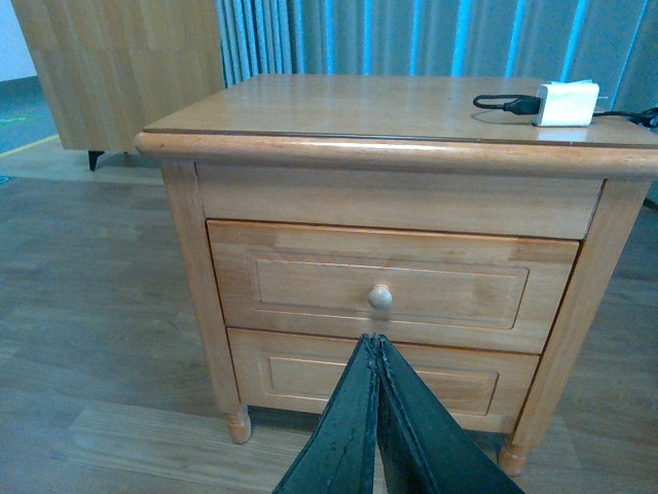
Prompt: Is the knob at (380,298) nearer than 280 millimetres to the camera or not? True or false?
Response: False

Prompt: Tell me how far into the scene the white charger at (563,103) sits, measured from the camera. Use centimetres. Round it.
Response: 36 centimetres

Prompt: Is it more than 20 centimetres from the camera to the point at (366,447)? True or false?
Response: False

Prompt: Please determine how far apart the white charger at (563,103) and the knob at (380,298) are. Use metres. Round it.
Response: 0.24 metres

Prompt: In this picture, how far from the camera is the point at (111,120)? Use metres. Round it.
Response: 1.48 metres

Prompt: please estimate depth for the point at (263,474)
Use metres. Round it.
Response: 0.59 metres

